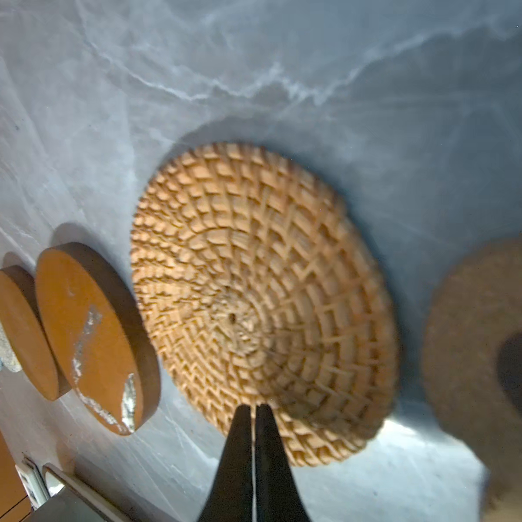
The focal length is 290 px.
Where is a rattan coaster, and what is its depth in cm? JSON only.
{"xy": [263, 298], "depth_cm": 9.0}
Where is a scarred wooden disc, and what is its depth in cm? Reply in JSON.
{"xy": [104, 352], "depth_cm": 15.4}
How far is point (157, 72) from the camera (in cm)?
9.7
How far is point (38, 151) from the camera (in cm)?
16.1
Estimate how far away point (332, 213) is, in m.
0.070
